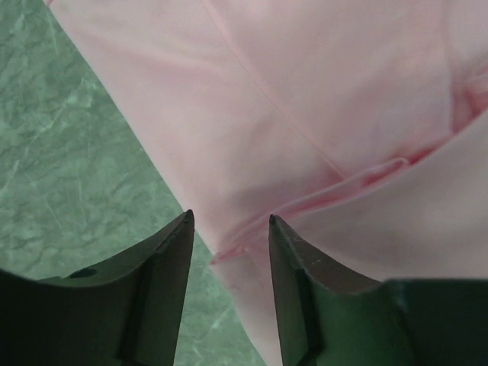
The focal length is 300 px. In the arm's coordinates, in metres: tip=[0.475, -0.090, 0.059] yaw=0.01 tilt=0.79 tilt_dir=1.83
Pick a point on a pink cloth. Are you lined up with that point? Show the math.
Pink cloth: at (306, 112)
Where the gripper would land, going straight down: (249, 204)
Gap right in the image ~ 0.033 m
Gap up in the image ~ 0.058 m
Image right, in the arm's axes = (cos(yaw), sin(yaw)) = (cos(0.01), sin(0.01)) = (1.000, 0.010)
Image up, in the arm's axes = (-sin(yaw), cos(yaw)) = (-0.010, 1.000)
Move = gap right * image right + gap up * image up = 0.033 * (1.000, 0.010) + 0.058 * (-0.010, 1.000) = (0.032, 0.058) m
Target = tip + move = (0.475, -0.090) + (0.032, 0.058) = (0.507, -0.032) m
Distance to move = sqrt(0.032**2 + 0.058**2) = 0.066 m
Lined up (within 0.02 m)? 0.066 >= 0.02, so no
